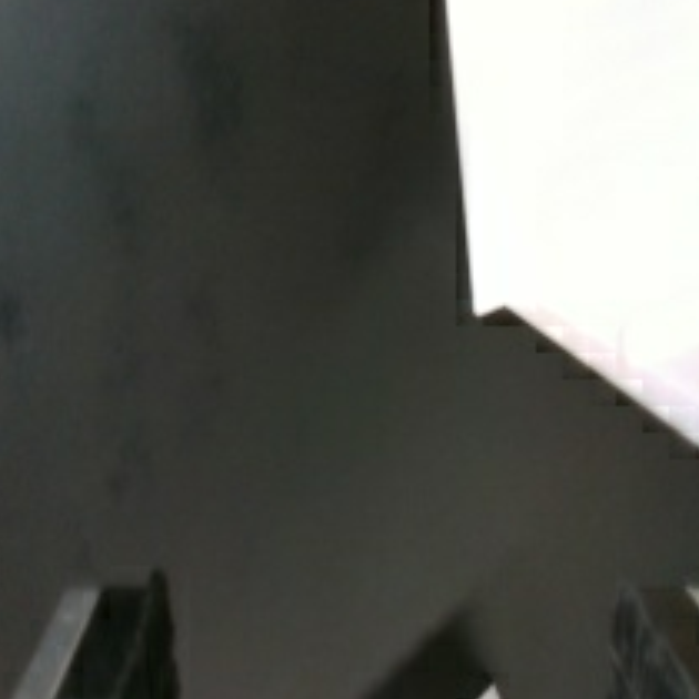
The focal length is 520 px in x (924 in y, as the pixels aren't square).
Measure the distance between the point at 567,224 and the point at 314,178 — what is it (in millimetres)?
74

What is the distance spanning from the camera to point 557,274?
0.504ft

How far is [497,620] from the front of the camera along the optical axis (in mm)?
162

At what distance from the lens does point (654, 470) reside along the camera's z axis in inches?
6.40

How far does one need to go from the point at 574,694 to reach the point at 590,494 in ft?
0.123

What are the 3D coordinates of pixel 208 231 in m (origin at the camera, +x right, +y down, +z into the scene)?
(-0.037, -0.018, 0.139)

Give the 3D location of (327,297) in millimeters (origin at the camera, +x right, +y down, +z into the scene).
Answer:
(-6, -8, 145)

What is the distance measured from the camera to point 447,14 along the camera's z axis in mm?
141

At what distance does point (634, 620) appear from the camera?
0.261ft

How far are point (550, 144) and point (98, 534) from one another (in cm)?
14.0

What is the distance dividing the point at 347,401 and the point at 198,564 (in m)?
0.049

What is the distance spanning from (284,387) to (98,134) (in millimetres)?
59

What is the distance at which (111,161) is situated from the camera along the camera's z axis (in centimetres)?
13.4

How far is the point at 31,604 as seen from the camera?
144 mm

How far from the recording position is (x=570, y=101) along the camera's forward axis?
0.149 metres

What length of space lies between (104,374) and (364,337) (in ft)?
0.228

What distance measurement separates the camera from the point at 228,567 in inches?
5.89

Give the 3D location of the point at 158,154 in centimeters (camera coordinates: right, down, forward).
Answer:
(-4.9, -2.8, 13.6)
